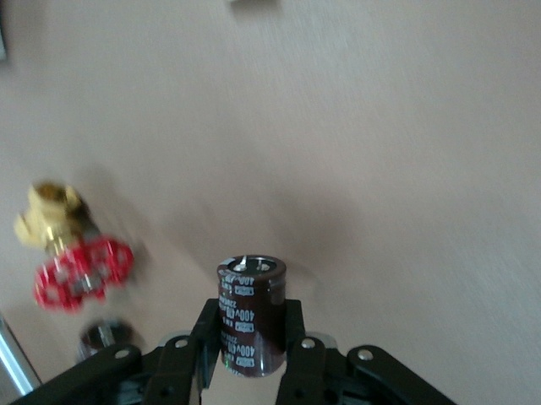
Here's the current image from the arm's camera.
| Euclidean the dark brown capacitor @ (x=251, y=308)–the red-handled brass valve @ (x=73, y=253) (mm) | 99 |
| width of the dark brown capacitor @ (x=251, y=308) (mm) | 27 |
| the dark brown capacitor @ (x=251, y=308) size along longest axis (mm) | 51 |
